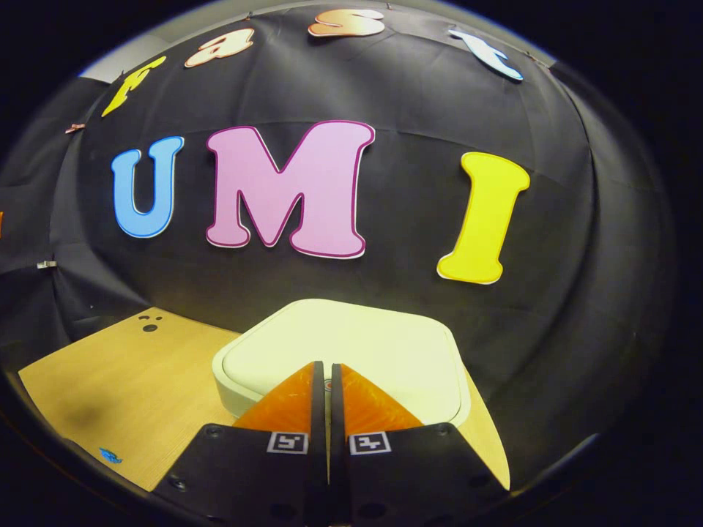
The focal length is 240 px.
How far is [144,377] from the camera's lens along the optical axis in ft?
1.101

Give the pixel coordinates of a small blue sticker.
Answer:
[110, 455]

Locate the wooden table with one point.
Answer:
(135, 380)

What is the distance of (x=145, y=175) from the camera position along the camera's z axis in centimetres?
37.7

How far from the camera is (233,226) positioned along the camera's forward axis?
0.455m

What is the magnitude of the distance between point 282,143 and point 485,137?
40.4cm

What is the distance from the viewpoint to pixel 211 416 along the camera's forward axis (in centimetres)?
30.4

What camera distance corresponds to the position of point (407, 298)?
0.492 metres

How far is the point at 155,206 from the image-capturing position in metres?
0.419

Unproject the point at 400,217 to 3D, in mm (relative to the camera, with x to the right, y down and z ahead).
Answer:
(91, -97, 423)

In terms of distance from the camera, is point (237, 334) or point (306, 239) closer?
point (306, 239)

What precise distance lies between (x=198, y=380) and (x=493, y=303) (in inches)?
28.69

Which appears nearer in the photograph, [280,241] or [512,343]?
[280,241]

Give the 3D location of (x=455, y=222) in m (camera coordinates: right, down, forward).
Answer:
(0.201, -0.089, 0.416)

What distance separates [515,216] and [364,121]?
36.9 cm

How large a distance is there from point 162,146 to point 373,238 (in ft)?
1.886

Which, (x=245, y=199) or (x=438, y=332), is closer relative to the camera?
(x=438, y=332)

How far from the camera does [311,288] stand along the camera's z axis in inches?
19.76

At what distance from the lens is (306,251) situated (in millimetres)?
464
